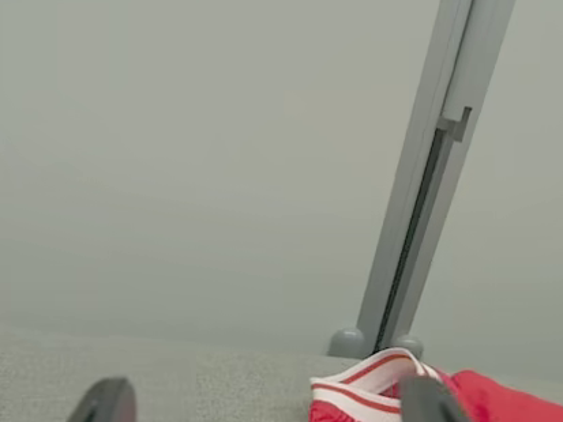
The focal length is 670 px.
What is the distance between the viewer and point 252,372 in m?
0.40

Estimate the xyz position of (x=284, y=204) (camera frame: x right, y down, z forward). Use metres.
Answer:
(0.005, -0.005, 0.716)

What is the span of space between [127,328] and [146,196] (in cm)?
15.1

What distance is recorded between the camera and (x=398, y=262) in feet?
2.49

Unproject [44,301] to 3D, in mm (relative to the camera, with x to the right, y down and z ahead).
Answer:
(-253, 97, 720)

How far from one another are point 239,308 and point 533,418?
0.46 m

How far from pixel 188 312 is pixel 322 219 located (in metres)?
0.18

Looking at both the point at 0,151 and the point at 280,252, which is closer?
the point at 0,151

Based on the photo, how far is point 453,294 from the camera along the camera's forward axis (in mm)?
773

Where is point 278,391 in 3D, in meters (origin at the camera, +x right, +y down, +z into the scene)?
(0.000, 0.103, 0.375)

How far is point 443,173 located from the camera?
73.0cm

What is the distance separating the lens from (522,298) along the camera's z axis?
0.78 m

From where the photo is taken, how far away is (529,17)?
689 millimetres

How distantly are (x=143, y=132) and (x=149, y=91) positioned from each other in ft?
0.13

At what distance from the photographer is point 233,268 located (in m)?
0.73

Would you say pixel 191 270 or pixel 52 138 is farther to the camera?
pixel 191 270

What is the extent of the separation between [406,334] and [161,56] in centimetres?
40.3

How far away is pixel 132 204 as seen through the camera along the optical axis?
69.9cm

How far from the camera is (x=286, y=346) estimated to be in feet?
2.51
